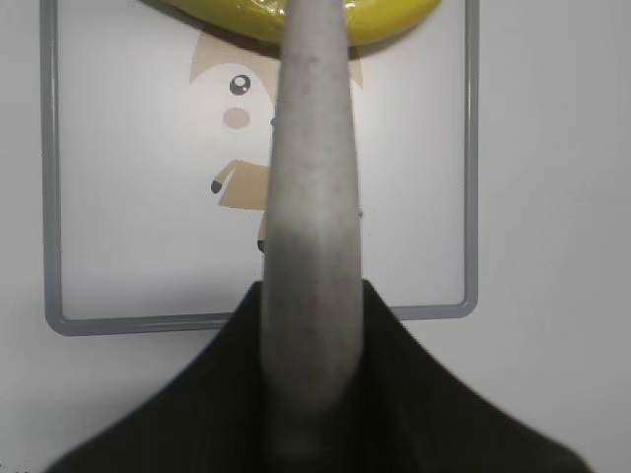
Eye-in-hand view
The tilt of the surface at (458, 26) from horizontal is 1 degree.
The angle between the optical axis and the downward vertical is 8 degrees.
